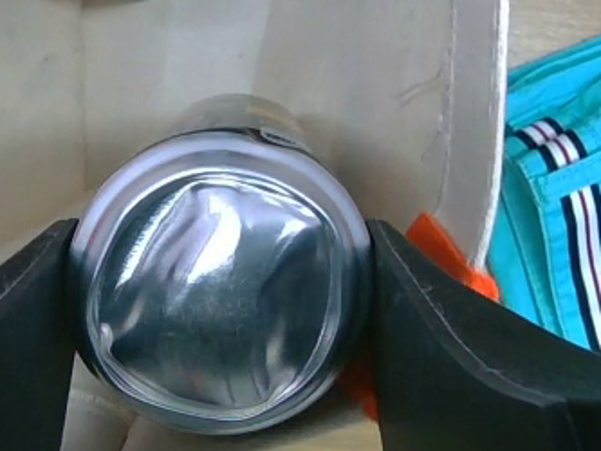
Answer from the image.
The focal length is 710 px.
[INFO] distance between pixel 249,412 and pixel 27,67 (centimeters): 25
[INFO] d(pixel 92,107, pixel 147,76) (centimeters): 3
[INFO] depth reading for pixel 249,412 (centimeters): 13
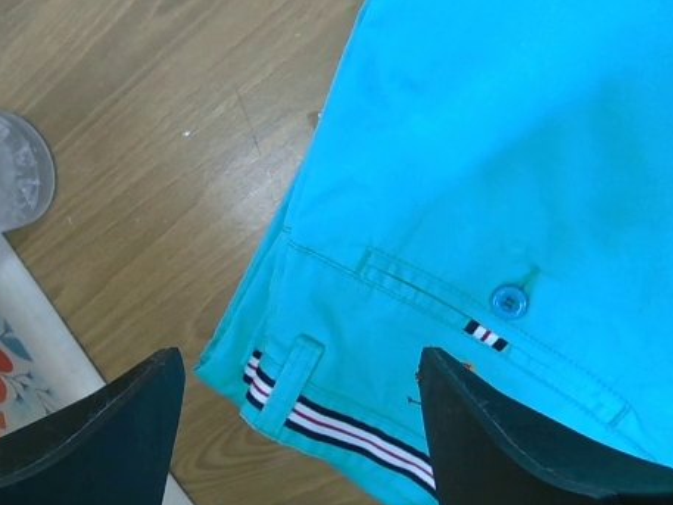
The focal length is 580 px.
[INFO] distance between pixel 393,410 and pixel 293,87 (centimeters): 16
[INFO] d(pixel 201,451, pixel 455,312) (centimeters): 18
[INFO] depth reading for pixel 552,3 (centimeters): 21
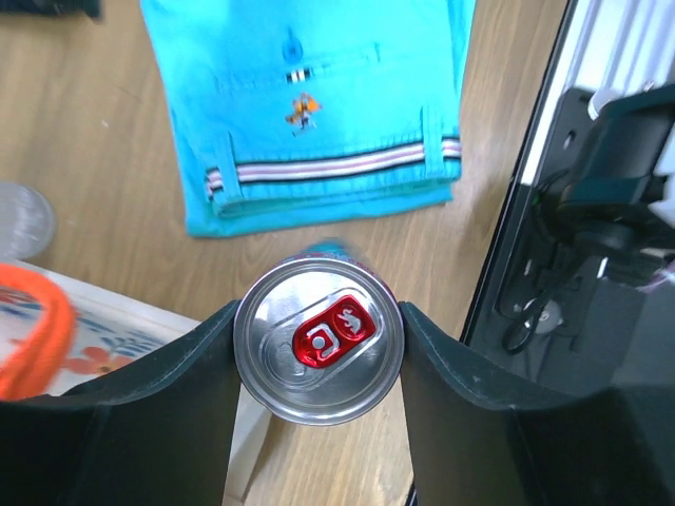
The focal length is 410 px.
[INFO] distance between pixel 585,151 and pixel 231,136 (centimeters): 24
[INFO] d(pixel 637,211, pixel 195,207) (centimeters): 30
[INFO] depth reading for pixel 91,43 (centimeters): 36
